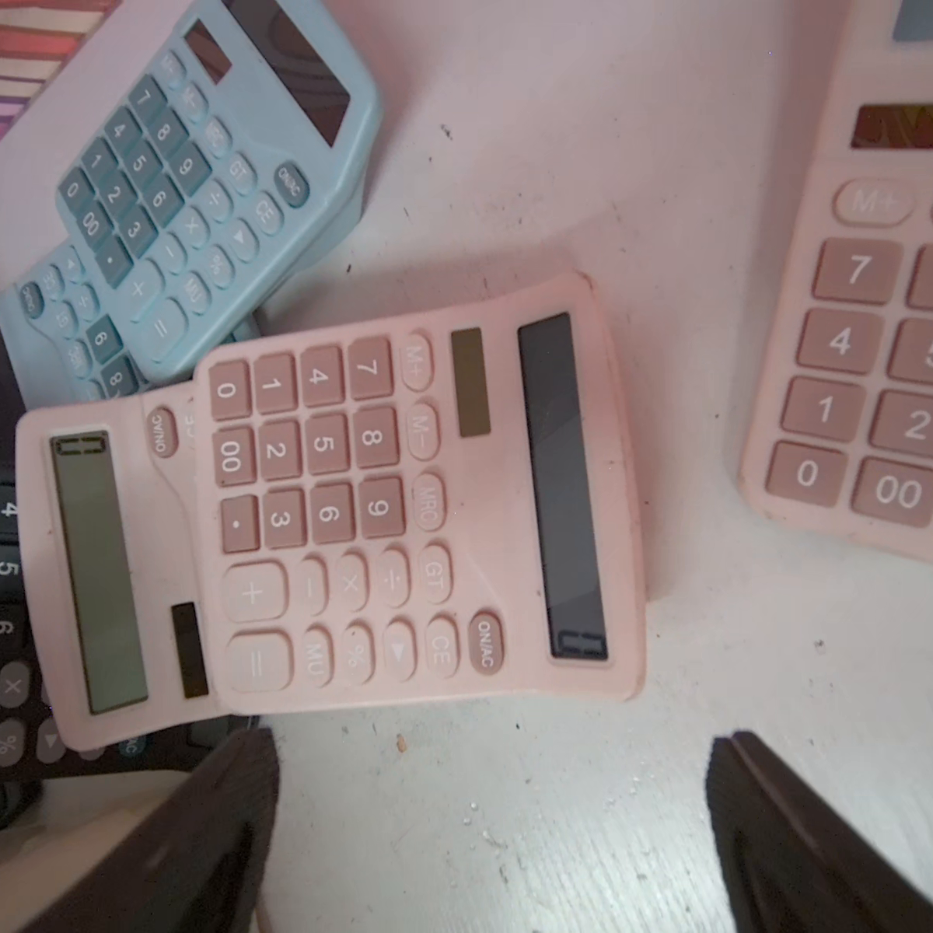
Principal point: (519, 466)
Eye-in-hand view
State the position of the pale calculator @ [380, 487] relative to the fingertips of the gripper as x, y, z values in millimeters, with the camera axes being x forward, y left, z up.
(76, 41, 44)
